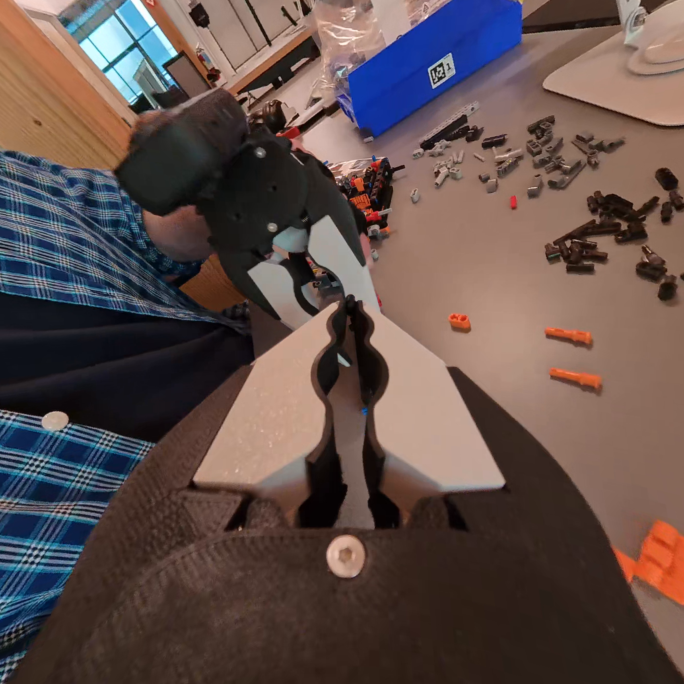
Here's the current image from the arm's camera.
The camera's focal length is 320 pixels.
pixel [149, 623] observed depth (inches) = 2
depth to pixel [498, 185] (inches) = 13
pixel [193, 85] range from camera (inches) = 91
pixel [149, 623] to pixel [5, 524] straight line (inches) = 8
depth of pixel [548, 365] (inches) = 8
depth to pixel [5, 524] (inches) = 7
